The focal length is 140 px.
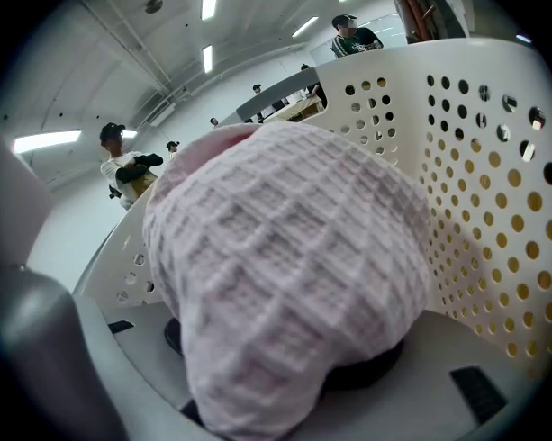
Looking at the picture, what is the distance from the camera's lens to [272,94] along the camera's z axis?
0.293 feet

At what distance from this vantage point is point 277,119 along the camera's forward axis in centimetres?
240.8

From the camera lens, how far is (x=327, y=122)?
9.4 cm

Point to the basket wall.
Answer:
[478, 213]

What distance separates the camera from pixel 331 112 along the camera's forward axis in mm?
87

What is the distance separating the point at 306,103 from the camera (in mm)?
2440

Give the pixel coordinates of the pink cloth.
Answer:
(288,259)
